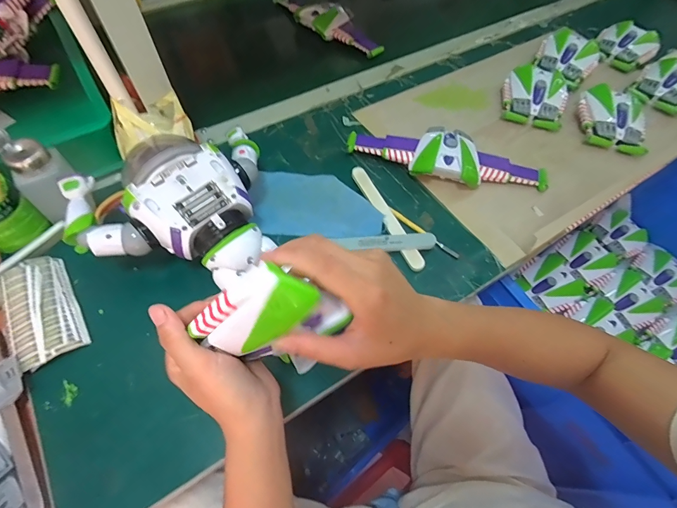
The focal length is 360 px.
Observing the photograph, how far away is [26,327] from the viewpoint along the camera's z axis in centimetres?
38.0

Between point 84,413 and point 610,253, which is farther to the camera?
point 610,253

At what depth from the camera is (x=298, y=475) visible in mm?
961

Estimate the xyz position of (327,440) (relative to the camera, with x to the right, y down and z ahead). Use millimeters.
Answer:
(-30, 514, 1000)

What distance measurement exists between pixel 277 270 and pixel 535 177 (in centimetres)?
45.7

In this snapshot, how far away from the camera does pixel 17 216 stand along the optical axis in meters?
0.408

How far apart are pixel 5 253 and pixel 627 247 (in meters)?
1.010

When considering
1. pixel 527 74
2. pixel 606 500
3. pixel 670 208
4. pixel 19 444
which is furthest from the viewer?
pixel 670 208

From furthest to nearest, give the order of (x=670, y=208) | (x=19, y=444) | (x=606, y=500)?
(x=670, y=208) → (x=606, y=500) → (x=19, y=444)

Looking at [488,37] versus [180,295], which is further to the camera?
[488,37]

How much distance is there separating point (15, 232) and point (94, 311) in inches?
5.17

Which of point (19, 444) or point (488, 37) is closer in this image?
point (19, 444)

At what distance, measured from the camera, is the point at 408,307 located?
0.807 feet

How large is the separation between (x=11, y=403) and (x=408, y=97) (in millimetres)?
683

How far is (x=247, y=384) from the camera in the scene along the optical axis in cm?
25.7

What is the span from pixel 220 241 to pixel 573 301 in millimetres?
624

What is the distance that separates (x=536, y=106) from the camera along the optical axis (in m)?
0.591

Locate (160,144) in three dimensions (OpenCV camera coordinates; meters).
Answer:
(-0.204, -0.126, 0.416)

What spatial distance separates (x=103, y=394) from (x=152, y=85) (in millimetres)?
359

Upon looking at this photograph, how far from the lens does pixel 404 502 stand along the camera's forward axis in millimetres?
469

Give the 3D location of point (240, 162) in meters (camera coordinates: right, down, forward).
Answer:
(-0.120, -0.113, 0.445)

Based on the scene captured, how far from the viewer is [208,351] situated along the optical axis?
24.8 centimetres

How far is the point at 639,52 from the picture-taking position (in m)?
0.670
